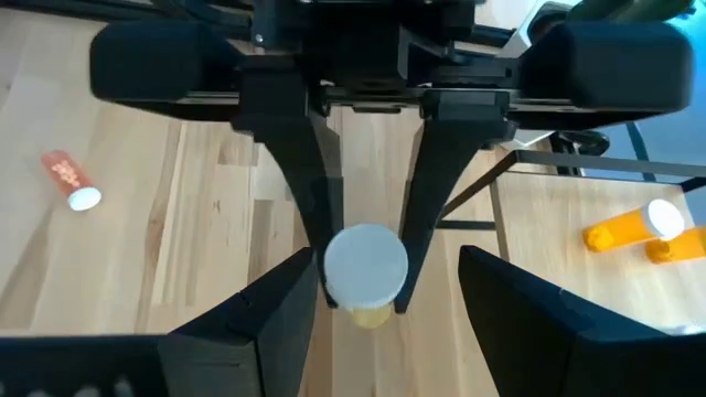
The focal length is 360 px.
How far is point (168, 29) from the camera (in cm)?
11.2
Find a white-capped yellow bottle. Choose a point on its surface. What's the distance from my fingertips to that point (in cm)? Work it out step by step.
Where the fingertips would meet: at (394, 259), depth ≈ 10.9 cm
White-capped yellow bottle: at (366, 264), depth ≈ 11.0 cm
Forward = object depth − fingertip depth = 11.0 − 10.9 = 0.1 cm
Right of the fingertips ≈ -0.8 cm
Down from the fingertips ≈ 0.2 cm
Total distance = √(forward² + right² + down²) = √(0.1² + (-0.8)² + 0.2²) = 0.8 cm
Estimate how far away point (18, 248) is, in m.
0.330
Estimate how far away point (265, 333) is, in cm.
6.2
